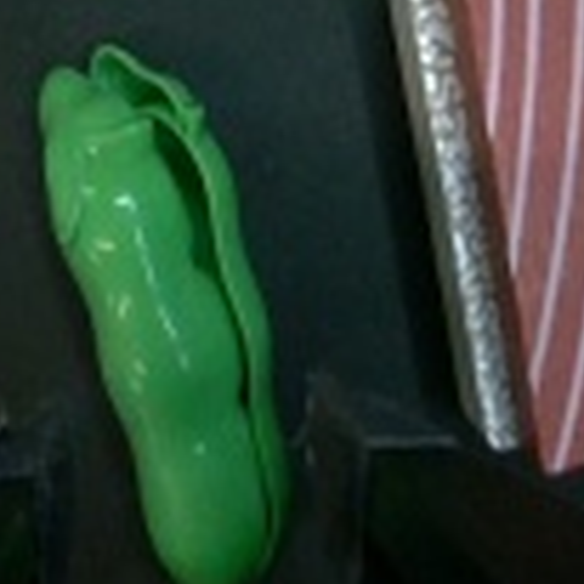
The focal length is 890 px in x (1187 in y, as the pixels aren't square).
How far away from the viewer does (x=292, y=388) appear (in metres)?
0.191

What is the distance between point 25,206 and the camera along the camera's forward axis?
0.185m

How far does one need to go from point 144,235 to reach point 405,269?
5.7 centimetres

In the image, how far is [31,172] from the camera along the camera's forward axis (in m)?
0.184

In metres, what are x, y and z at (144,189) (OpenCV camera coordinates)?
(-0.028, -0.014, 0.166)

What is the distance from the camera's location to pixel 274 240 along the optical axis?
189mm

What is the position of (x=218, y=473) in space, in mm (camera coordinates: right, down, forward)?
(-14, 26, 169)

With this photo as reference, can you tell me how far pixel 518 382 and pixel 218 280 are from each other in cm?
5.7

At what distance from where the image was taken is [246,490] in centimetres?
17.1

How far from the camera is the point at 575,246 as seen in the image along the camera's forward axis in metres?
0.166

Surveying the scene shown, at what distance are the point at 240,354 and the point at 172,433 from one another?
0.017 m

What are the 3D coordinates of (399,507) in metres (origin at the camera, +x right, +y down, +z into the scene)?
(0.013, 0.019, 0.109)

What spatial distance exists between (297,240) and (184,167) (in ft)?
0.098

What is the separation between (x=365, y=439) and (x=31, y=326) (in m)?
0.093

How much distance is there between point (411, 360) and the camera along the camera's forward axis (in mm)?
193

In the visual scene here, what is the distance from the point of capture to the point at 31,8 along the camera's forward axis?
18.2 cm

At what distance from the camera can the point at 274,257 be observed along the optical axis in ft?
0.621

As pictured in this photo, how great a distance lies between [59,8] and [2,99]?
0.061ft
